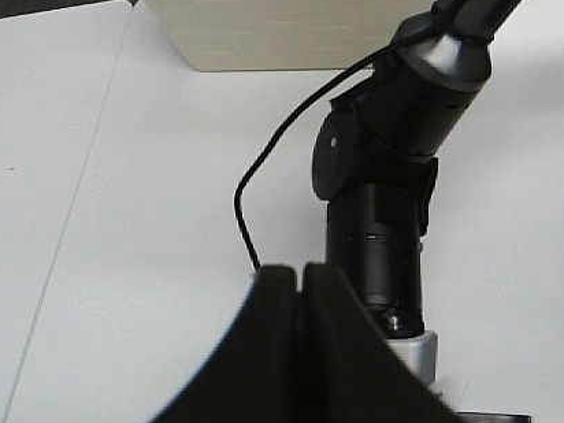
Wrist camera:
Let me know the depth of the point at (182, 356). I need it in inches.
Answer: 24.3
Let me know the depth of the point at (448, 75). I need it in inches.
Answer: 16.2
Let me know the depth of the point at (58, 152). I need it in inches.
Answer: 31.5
Let me know the depth of the point at (197, 75). I need it in inches.
Answer: 31.3
Let me know the depth of the point at (3, 170). I need it in inches.
Answer: 31.9
Let me know the depth of the point at (234, 51). I need it in inches.
Answer: 29.2
The point at (182, 356) and the point at (58, 152): distance (inches)?
Answer: 12.6
